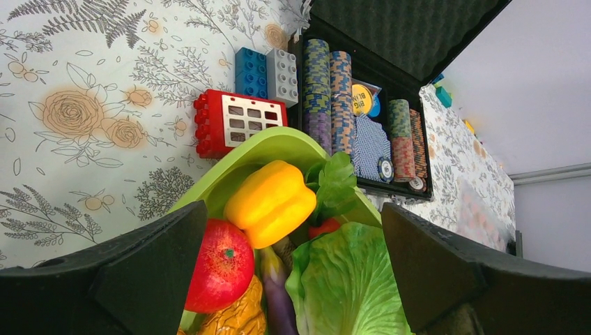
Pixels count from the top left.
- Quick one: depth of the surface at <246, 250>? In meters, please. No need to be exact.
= 0.25
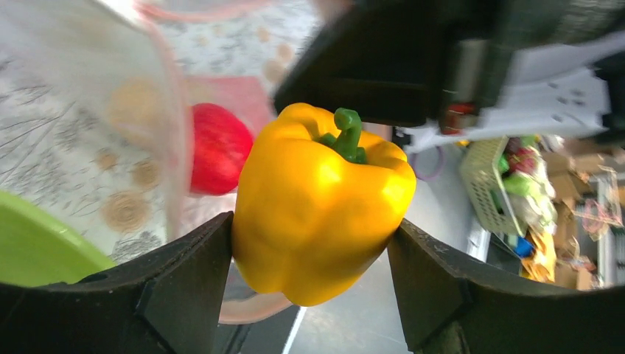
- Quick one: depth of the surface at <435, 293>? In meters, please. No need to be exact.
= 0.09
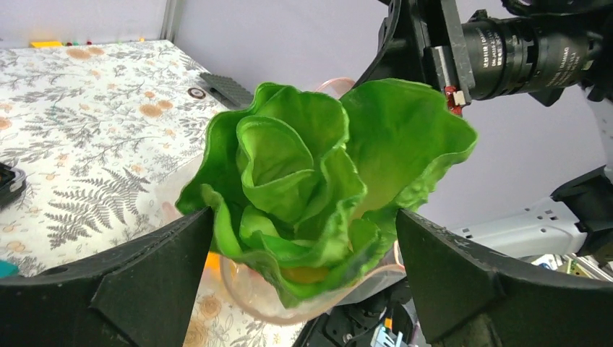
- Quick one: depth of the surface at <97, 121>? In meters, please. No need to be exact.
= 0.53
